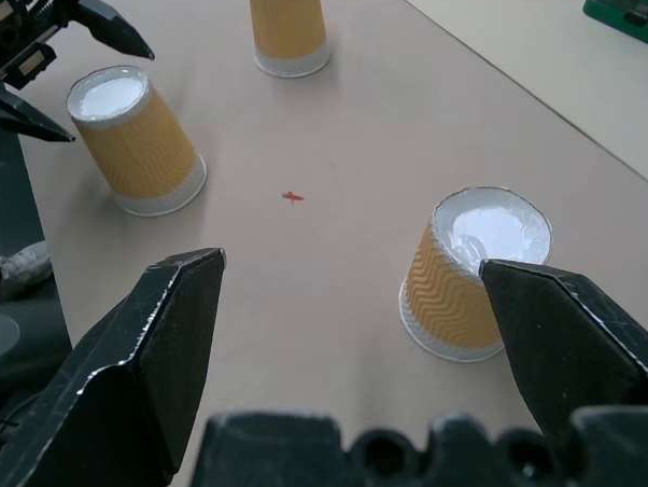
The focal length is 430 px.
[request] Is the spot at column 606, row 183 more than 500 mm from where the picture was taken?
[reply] no
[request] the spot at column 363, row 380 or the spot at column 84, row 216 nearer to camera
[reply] The spot at column 363, row 380, by the look of it.
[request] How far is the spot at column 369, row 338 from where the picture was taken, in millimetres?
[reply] Close to 249 mm.
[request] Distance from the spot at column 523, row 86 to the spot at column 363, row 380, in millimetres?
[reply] approx 281 mm
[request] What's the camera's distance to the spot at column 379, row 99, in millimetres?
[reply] It's about 360 mm away.
